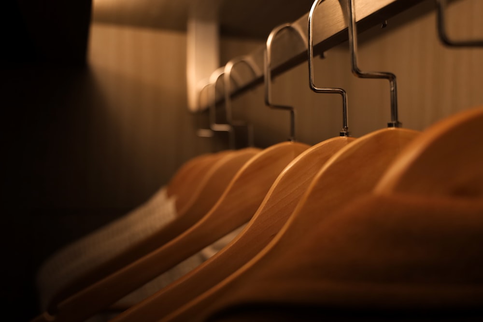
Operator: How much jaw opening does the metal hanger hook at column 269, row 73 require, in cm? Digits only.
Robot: 4.7
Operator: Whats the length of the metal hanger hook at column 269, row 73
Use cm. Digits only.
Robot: 10.5
